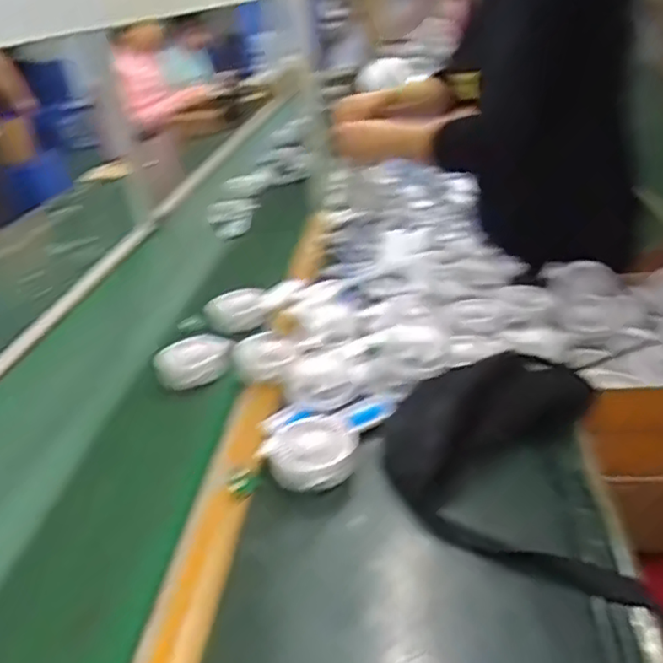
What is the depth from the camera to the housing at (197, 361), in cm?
92.2
